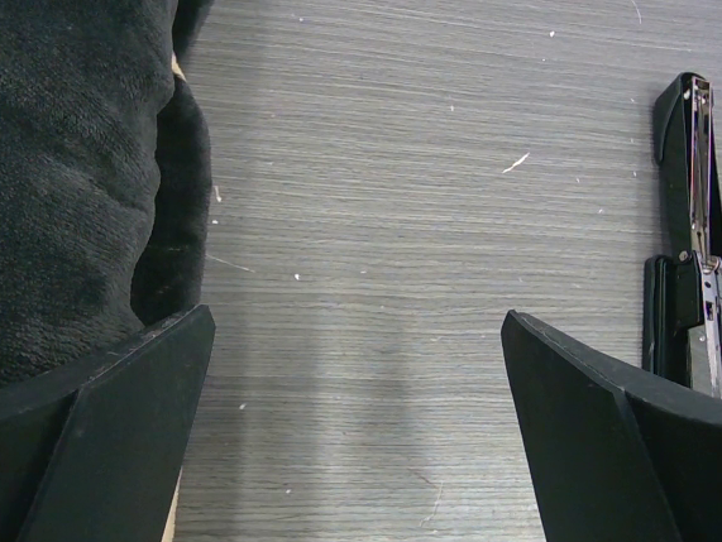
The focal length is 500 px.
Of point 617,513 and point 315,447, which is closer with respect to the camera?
point 617,513

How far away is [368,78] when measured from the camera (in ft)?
1.066

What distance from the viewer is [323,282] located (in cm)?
27.2

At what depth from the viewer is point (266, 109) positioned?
0.306 metres

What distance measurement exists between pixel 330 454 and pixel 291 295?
0.083m

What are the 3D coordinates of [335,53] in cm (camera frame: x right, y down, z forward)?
(-1.7, -14.6, 32.9)

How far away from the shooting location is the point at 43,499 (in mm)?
72

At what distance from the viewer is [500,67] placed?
344 millimetres

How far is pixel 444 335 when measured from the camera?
0.271 m

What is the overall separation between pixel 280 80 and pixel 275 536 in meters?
0.259

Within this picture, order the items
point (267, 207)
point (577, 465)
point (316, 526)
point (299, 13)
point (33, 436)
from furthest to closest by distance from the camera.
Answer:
point (299, 13), point (267, 207), point (316, 526), point (577, 465), point (33, 436)

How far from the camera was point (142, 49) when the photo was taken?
18.9 centimetres

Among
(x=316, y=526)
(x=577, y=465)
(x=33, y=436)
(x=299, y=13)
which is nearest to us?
(x=33, y=436)

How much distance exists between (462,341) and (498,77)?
0.191m

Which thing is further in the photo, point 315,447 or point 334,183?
point 334,183

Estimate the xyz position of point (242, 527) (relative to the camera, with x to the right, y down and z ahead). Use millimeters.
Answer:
(-54, 117, 226)

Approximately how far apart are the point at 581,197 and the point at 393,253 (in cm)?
13.1

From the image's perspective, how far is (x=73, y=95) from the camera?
0.153 m

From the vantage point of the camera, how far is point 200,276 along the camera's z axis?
0.260m

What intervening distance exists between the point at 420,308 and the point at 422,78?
0.161 metres

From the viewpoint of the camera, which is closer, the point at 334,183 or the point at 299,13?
the point at 334,183

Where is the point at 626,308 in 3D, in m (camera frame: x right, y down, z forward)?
(0.157, 0.022, 0.291)

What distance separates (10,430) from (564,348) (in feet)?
0.334
